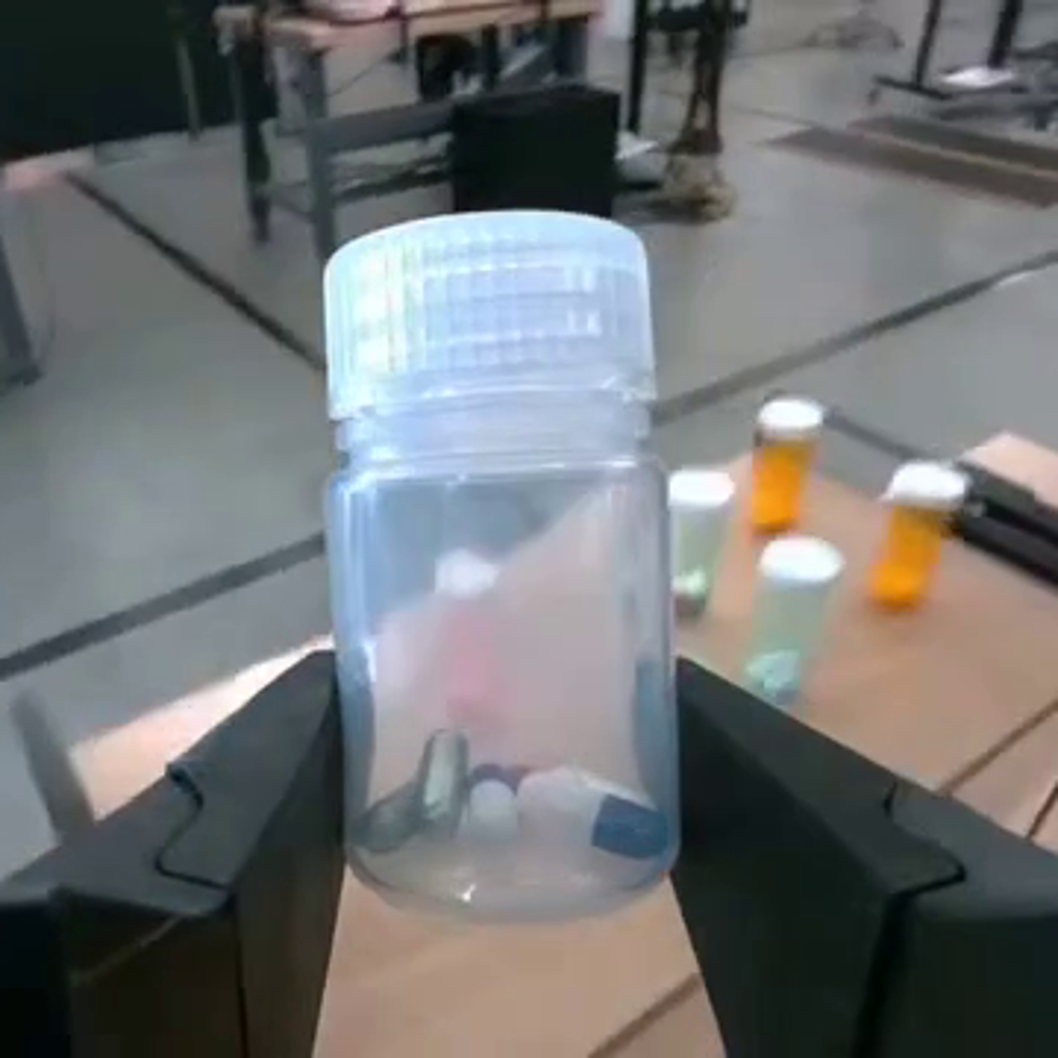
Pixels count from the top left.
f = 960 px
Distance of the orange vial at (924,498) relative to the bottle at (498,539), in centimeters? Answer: 34.9
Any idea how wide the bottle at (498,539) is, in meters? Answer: 0.032
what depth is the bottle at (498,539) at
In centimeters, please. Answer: 8.6
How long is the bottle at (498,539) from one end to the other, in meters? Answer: 0.064
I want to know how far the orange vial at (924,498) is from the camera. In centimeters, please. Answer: 37.8
